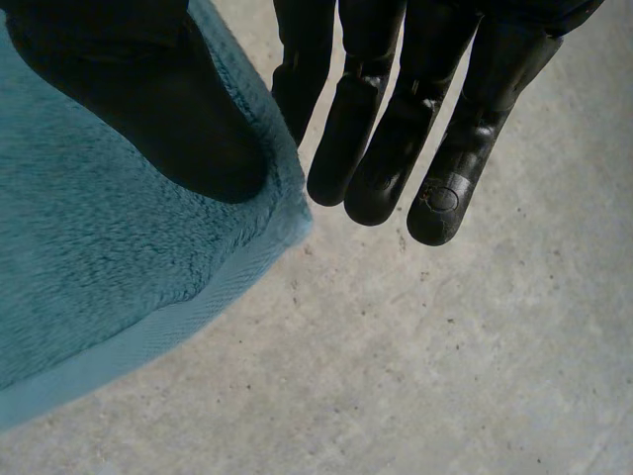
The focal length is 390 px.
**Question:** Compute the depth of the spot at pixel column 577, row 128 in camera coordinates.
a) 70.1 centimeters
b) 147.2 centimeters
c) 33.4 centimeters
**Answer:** a

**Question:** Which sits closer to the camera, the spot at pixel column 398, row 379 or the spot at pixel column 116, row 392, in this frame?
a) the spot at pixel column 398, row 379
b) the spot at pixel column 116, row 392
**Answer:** b

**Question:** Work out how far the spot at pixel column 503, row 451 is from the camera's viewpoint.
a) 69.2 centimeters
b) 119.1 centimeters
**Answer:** a

